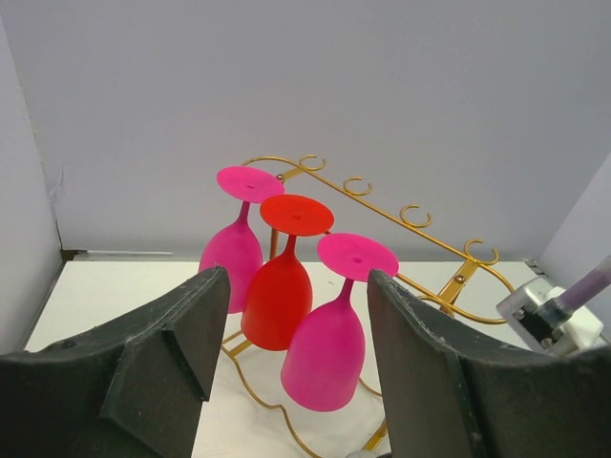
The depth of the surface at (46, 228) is 67.4 centimetres.
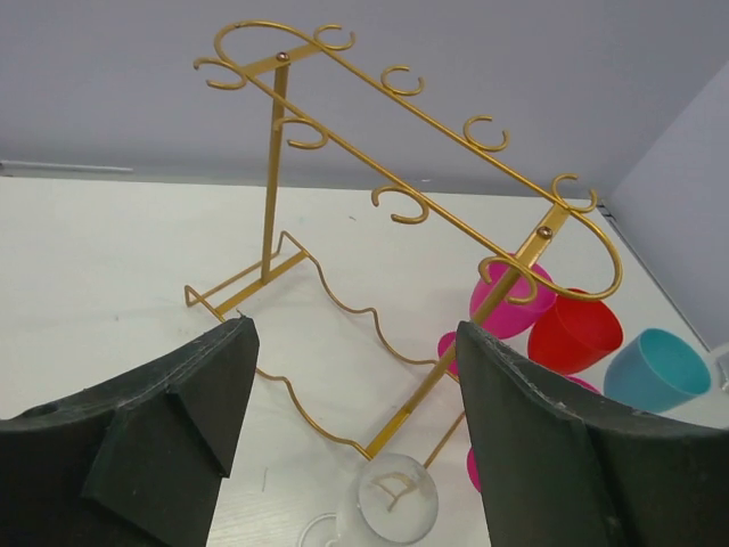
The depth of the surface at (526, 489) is 8.0 centimetres.
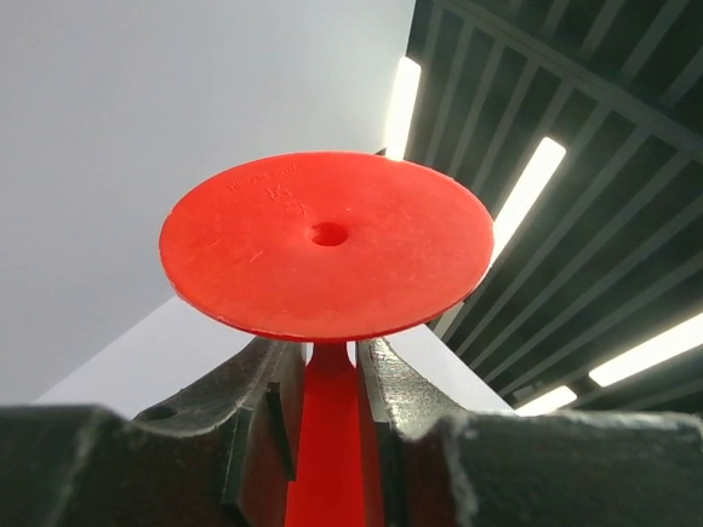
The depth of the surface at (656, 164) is 183.5 centimetres.
